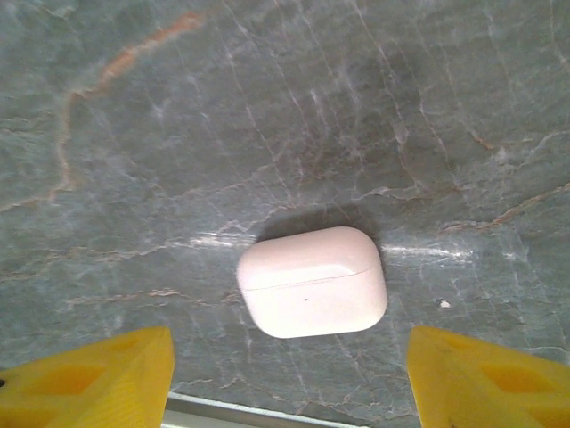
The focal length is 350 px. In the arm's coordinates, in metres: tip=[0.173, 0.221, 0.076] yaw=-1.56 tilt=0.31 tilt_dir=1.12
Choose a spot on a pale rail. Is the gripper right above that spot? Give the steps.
Pale rail: at (223, 412)
Going straight down, the gripper lands at: (320, 269)
Offset right in the image: about -0.057 m
Offset up in the image: about -0.108 m
Image right, in the arm's axes = (cos(yaw), sin(yaw)) = (cos(-1.56), sin(-1.56)) = (0.011, -1.000)
Image up, in the arm's axes = (-sin(yaw), cos(yaw)) = (1.000, 0.011)
Move = offset right * image right + offset up * image up = -0.057 * (0.011, -1.000) + (-0.108) * (1.000, 0.011) = (-0.109, 0.056) m
Target = tip + move = (0.173, 0.221) + (-0.109, 0.056) = (0.064, 0.277) m
Length of the move = sqrt((-0.109)^2 + 0.056^2) = 0.123 m
Lined up (within 0.02 m)? 0.123 >= 0.02, so no
